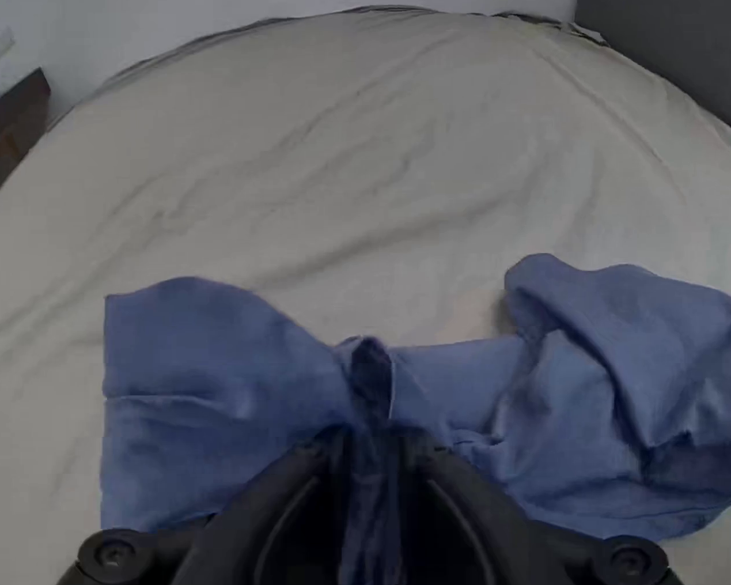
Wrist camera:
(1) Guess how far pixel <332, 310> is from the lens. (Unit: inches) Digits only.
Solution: 7.1
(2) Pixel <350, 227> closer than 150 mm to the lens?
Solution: Nope.
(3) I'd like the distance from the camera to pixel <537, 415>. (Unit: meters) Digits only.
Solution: 0.113
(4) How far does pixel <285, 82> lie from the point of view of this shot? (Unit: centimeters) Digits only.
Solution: 42.1
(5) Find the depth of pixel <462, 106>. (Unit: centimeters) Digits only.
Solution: 33.2
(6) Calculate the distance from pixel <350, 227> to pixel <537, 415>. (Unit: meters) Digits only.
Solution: 0.162
